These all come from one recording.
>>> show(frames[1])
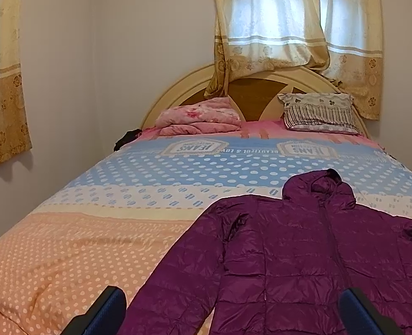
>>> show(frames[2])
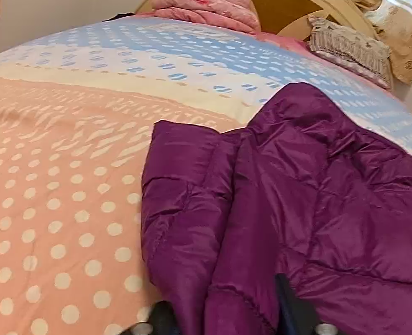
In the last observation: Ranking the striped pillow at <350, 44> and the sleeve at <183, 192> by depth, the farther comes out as the striped pillow.
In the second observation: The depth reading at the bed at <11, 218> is 13.2 cm.
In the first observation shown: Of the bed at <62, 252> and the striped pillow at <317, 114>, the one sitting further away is the striped pillow.
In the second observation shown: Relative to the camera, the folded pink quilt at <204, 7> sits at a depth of 114.7 cm.
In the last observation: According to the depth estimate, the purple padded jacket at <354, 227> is 14.7 cm from the camera.
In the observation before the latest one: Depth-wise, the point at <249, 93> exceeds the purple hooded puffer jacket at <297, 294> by 164.1 cm.
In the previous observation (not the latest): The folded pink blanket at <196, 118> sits 168.3 cm from the camera.
